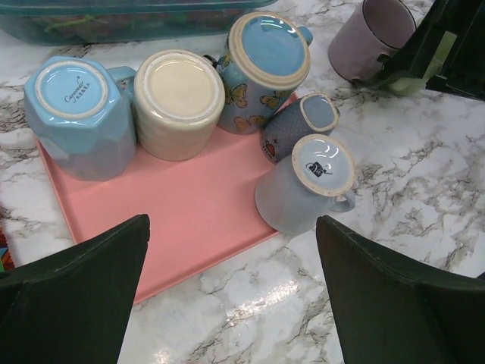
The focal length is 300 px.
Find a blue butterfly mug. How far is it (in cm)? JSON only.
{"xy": [263, 64], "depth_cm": 26.7}
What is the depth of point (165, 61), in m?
0.270
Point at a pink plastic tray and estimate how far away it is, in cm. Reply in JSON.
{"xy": [198, 200], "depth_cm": 33.7}
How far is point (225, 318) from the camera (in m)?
0.318
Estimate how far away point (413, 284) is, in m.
0.065
